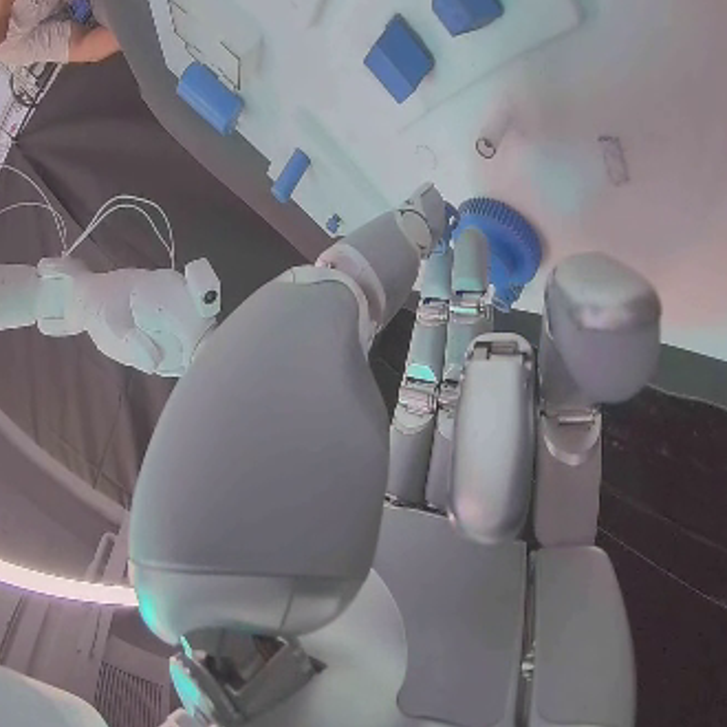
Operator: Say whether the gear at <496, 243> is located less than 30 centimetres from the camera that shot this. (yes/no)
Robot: Yes.
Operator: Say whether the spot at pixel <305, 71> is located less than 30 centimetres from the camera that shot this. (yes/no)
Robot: Yes.
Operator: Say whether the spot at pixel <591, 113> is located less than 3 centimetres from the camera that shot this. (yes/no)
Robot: No.
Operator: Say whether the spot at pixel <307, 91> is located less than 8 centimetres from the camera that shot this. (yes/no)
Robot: No.
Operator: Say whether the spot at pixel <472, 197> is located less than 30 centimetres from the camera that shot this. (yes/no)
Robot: Yes.
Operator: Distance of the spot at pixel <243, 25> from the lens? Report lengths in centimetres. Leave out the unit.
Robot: 13.2
